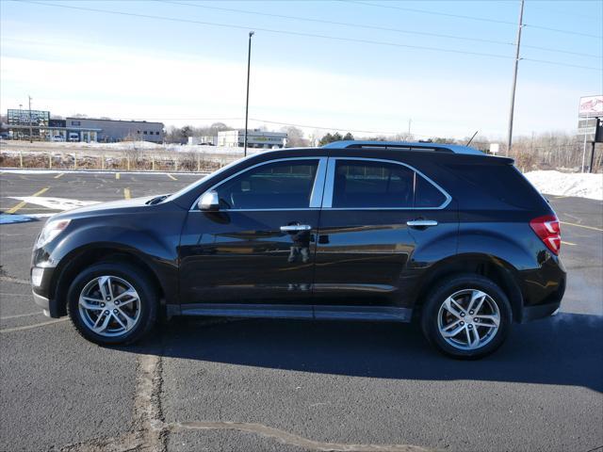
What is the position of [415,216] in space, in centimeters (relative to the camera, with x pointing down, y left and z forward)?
(-9, -99, 481)

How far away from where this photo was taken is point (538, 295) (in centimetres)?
487

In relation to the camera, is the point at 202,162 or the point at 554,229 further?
the point at 202,162

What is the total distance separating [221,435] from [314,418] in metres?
0.64

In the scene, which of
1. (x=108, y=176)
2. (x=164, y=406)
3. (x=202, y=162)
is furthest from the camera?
(x=202, y=162)

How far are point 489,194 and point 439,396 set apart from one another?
1866 mm

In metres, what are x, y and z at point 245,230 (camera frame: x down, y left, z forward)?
(0.04, 0.48, 4.75)

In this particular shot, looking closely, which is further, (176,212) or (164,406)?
(176,212)

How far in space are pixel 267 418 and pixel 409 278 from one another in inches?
70.8

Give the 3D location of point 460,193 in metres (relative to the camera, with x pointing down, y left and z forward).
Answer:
(-0.29, -1.41, 4.89)

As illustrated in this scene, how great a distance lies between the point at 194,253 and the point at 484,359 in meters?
2.74

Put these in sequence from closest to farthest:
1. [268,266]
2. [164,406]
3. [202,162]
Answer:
[164,406], [268,266], [202,162]

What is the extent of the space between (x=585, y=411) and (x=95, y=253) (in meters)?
4.17

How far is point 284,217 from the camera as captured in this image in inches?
188

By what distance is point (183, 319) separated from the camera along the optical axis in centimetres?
574

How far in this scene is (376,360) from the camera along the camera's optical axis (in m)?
4.79

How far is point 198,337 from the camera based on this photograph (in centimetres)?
521

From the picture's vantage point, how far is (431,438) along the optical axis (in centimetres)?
352

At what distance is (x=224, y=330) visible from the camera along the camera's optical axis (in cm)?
546

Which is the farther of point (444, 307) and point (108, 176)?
point (108, 176)

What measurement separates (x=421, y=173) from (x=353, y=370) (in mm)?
1827

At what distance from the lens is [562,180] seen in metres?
31.0

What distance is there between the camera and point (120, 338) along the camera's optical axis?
4.84 m
